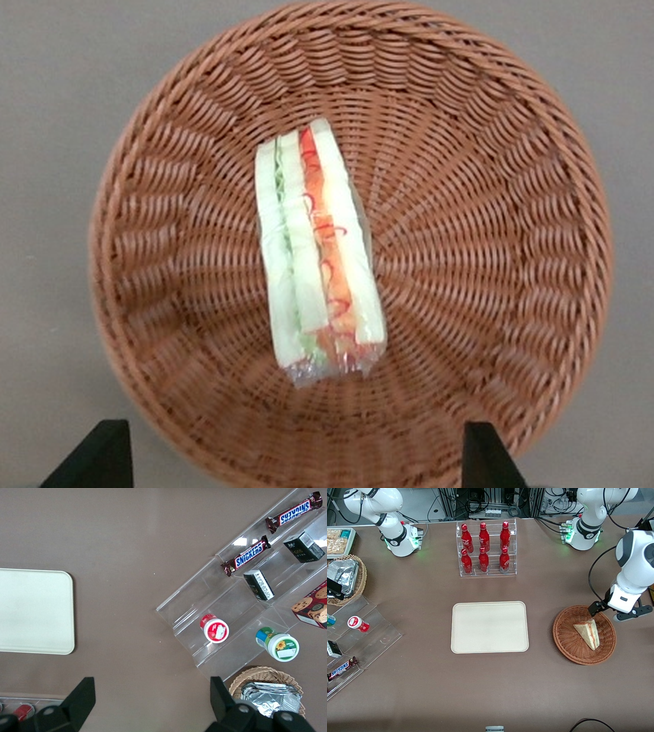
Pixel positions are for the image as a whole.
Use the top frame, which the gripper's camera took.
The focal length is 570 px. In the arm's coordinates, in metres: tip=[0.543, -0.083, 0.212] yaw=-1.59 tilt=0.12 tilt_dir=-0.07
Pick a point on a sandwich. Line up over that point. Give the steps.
Sandwich: at (318, 250)
Spot straight below the gripper: (314, 355)
Gap right in the picture ~ 0.001 m
Gap up in the picture ~ 0.047 m
Picture right, in the arm's axes = (cos(yaw), sin(yaw)) = (cos(-1.59), sin(-1.59)) = (-0.019, -1.000)
Picture up, in the arm's axes = (-sin(yaw), cos(yaw)) = (1.000, -0.019)
Move = gap right * picture right + gap up * picture up = 0.001 * (-0.019, -1.000) + 0.047 * (1.000, -0.019) = (0.047, -0.002) m
Goal = tip + move = (0.543, -0.083) + (0.047, -0.002) = (0.590, -0.085) m
Distance to move = sqrt(0.047**2 + (-0.002)**2) = 0.047 m
Lined up to begin with (within 0.02 m)? 0.047 >= 0.02, so no
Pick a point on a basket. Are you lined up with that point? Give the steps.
Basket: at (493, 228)
Spot straight below the gripper: (314, 355)
Gap right in the picture ~ 0.108 m
Gap up in the picture ~ 0.055 m
Picture right, in the arm's axes = (cos(yaw), sin(yaw)) = (cos(-1.59), sin(-1.59)) = (-0.019, -1.000)
Picture up, in the arm's axes = (-sin(yaw), cos(yaw)) = (1.000, -0.019)
Move = gap right * picture right + gap up * picture up = 0.108 * (-0.019, -1.000) + 0.055 * (1.000, -0.019) = (0.053, -0.109) m
Goal = tip + move = (0.543, -0.083) + (0.053, -0.109) = (0.596, -0.192) m
Distance to move = sqrt(0.053**2 + (-0.109)**2) = 0.121 m
Lined up (within 0.02 m)? 0.121 >= 0.02, so no
